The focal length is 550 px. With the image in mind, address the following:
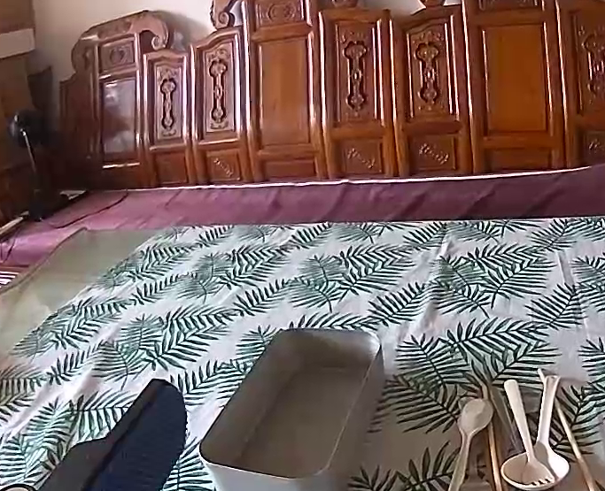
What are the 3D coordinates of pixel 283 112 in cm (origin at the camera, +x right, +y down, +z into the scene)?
(-6.6, -41.4, 168.6)

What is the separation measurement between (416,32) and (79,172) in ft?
4.653

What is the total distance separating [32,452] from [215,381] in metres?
0.241

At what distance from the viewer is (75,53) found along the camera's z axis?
2003 mm

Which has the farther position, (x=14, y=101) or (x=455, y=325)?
(x=14, y=101)

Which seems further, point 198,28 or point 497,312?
point 198,28

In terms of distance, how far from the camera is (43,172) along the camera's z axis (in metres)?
1.956

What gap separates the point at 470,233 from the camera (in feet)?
2.801

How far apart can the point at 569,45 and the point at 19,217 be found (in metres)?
1.917

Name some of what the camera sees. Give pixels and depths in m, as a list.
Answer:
- empty grey metal box (295,439): 0.509 m

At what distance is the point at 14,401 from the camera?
642 millimetres

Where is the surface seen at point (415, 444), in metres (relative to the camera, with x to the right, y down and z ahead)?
(0.098, 0.183, 0.469)

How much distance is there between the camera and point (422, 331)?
636mm

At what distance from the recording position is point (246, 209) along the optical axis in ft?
4.973

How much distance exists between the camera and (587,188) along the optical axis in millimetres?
1197

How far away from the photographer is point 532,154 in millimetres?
1400

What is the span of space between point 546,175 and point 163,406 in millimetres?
1416

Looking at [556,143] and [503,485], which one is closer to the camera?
[503,485]
